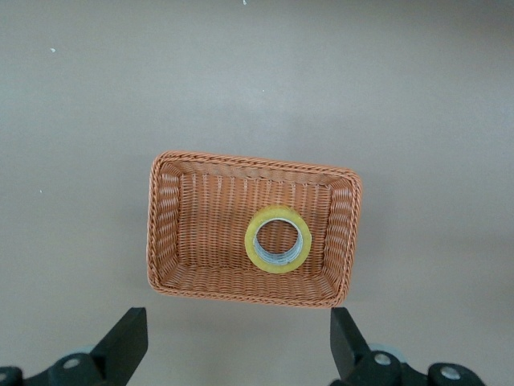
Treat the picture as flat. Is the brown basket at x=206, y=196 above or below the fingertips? above
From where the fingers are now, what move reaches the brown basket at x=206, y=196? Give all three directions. left: 3.4 inches, up: 1.1 inches, forward: 15.7 inches
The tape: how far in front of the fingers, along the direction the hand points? 14.1 inches
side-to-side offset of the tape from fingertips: right: 1.4 inches
